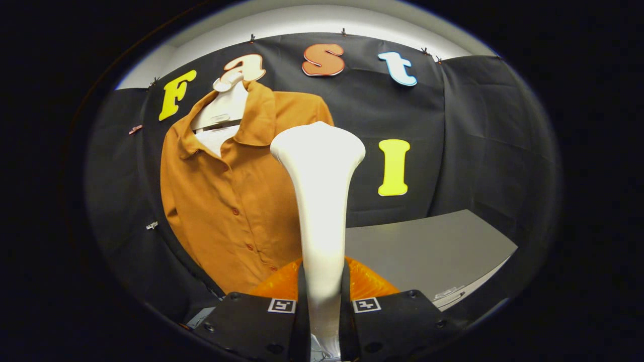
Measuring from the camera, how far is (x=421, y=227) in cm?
40.1

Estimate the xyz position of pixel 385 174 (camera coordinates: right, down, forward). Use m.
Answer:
(0.290, -0.076, 0.761)

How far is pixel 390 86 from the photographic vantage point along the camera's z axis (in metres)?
0.599

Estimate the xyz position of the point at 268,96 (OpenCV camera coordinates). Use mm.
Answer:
(-105, -193, 245)

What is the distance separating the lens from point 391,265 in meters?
0.293

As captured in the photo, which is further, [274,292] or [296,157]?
[296,157]

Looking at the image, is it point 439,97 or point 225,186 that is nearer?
point 225,186

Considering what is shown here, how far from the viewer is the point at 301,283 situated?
3.58 inches

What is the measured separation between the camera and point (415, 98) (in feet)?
2.062

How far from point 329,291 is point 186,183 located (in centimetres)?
36.0

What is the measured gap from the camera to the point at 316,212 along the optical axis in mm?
107

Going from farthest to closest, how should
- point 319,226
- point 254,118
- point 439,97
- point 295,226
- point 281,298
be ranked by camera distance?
point 439,97 > point 295,226 > point 254,118 > point 319,226 > point 281,298

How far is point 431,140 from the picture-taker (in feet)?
2.365

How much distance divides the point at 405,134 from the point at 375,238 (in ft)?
1.983

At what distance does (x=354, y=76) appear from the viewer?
1.887 feet

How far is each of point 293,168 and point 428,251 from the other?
0.384 meters

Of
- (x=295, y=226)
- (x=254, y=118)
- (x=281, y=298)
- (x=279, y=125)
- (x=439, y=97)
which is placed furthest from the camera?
(x=439, y=97)

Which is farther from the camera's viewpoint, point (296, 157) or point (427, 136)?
point (427, 136)

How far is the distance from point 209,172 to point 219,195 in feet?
0.190

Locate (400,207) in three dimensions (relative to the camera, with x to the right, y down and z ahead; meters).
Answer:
(0.417, 0.124, 0.841)

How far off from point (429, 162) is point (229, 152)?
910 millimetres

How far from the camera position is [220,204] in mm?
285

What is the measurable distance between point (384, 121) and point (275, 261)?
2.445 ft
